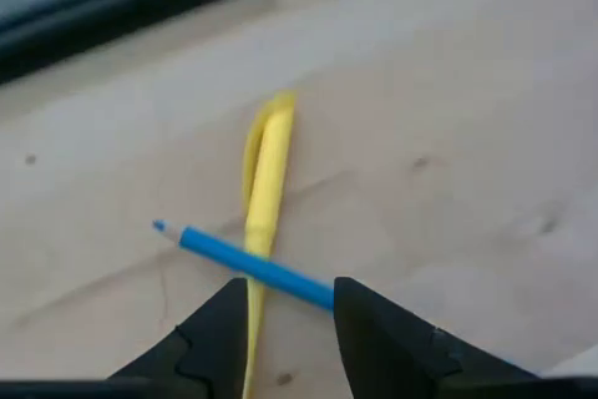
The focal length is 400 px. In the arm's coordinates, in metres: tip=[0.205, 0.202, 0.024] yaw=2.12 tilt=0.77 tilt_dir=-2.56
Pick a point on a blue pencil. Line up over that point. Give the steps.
Blue pencil: at (277, 276)
Going straight down, the gripper lands at: (289, 324)
Gap right in the picture: about -0.004 m
Gap up in the picture: about 0.014 m
Picture right, in the arm's axes = (cos(yaw), sin(yaw)) = (cos(2.12), sin(2.12)) = (-0.522, 0.853)
Picture up, in the arm's axes = (-sin(yaw), cos(yaw)) = (-0.853, -0.522)
Move = gap right * picture right + gap up * picture up = -0.004 * (-0.522, 0.853) + 0.014 * (-0.853, -0.522) = (-0.010, -0.011) m
Target = tip + move = (0.205, 0.202) + (-0.010, -0.011) = (0.195, 0.191) m
Length of the move = sqrt((-0.010)^2 + (-0.011)^2) = 0.015 m
Lined up already (within 0.02 m)? 0.015 < 0.02, so yes
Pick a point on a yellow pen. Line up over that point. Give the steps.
Yellow pen: at (272, 129)
Going straight down, the gripper lands at: (289, 324)
Gap right in the picture: about -0.004 m
Gap up in the picture: about 0.079 m
Picture right, in the arm's axes = (cos(yaw), sin(yaw)) = (cos(2.12), sin(2.12)) = (-0.522, 0.853)
Picture up, in the arm's axes = (-sin(yaw), cos(yaw)) = (-0.853, -0.522)
Move = gap right * picture right + gap up * picture up = -0.004 * (-0.522, 0.853) + 0.079 * (-0.853, -0.522) = (-0.065, -0.045) m
Target = tip + move = (0.205, 0.202) + (-0.065, -0.045) = (0.140, 0.157) m
Length of the move = sqrt((-0.065)^2 + (-0.045)^2) = 0.079 m
Lined up already (within 0.02 m)? 0.079 >= 0.02, so no
